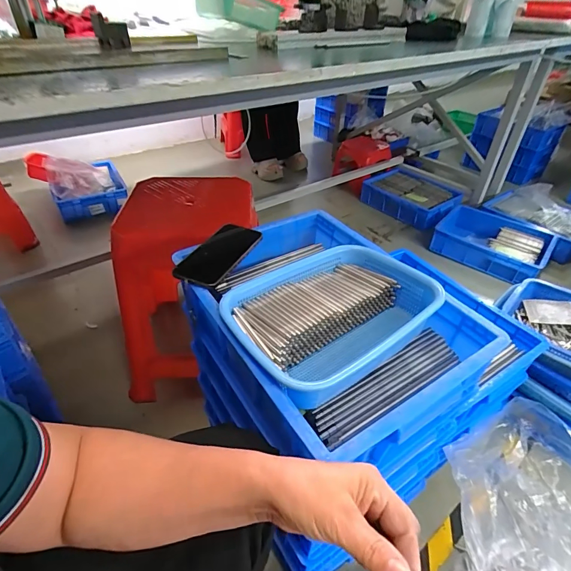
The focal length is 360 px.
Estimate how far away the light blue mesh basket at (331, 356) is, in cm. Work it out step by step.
Endpoints: (270, 374), (419, 271)
True span: about 25.9 cm
Span in the image = sqrt((419 - 270)^2 + (374 - 271)^2) = 181 px
Depth = focal length * true span / span in the image = 360 * 25.9 / 181 = 51.5 cm
